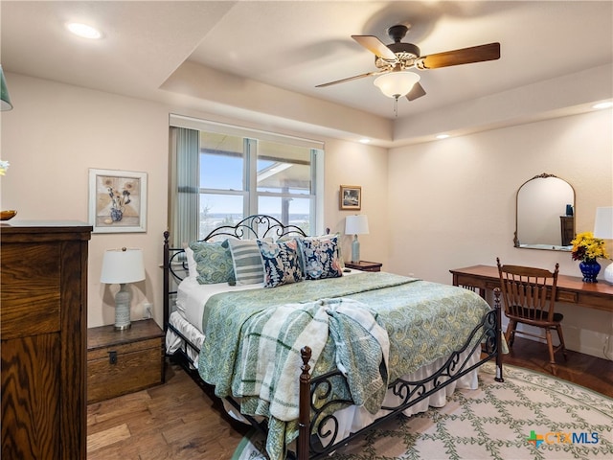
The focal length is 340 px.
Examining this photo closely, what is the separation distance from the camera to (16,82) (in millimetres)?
2592

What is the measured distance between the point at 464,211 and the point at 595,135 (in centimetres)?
151

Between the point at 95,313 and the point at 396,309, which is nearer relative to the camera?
the point at 396,309

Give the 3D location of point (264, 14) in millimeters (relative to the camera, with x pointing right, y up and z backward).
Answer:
(-285, 1471, -2301)

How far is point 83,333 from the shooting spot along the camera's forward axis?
924 millimetres

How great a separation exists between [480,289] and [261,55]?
11.0ft

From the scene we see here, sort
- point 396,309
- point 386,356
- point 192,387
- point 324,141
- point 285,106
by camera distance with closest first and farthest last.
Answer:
point 386,356 → point 396,309 → point 192,387 → point 285,106 → point 324,141

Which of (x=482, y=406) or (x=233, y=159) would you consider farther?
(x=233, y=159)

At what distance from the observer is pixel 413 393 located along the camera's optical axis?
216cm

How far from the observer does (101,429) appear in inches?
84.7

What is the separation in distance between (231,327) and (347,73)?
8.49 ft

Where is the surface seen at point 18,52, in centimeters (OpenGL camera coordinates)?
(-190, 118, -223)

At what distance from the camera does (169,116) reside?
10.8 feet

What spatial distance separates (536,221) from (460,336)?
2189mm

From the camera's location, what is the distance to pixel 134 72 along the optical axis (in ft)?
8.30

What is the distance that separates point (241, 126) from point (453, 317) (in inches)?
114

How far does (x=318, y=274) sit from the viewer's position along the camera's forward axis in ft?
10.7

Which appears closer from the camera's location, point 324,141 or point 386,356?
point 386,356

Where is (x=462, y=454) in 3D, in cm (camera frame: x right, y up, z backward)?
(90, -130, -195)

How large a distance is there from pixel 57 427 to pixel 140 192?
2575 millimetres

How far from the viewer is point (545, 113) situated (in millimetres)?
3488

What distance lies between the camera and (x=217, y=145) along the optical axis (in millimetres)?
3758

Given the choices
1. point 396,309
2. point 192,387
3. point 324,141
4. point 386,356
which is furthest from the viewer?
point 324,141
